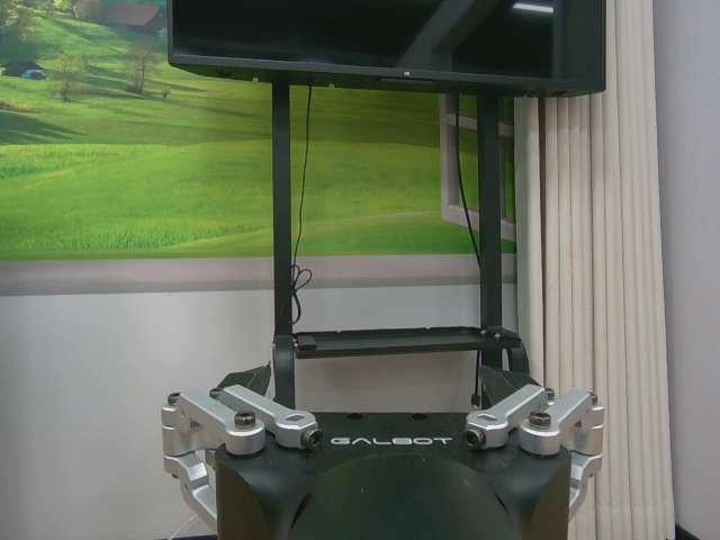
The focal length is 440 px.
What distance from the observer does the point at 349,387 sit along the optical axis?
3.871 ft

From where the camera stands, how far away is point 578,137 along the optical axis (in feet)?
3.648

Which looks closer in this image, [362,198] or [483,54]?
[483,54]

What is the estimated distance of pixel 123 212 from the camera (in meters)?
1.099

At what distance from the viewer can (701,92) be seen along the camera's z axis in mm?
1053

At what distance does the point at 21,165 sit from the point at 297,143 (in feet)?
2.208

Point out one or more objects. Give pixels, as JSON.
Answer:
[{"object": "shelf", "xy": [395, 339]}]

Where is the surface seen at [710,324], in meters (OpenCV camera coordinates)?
(0.859, 0.127, 1.047)

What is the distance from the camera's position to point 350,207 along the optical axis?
1174mm

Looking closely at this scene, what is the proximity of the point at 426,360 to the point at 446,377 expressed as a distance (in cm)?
7.4

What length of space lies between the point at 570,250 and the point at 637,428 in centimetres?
49.5

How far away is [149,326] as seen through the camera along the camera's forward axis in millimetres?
1110

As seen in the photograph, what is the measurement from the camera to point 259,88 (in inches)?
44.87

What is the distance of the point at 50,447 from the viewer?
3.544 feet

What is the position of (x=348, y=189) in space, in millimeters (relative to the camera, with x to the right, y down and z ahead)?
(-15, -220, 1172)

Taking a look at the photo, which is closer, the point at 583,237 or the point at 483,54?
the point at 483,54

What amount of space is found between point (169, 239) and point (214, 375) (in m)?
0.367
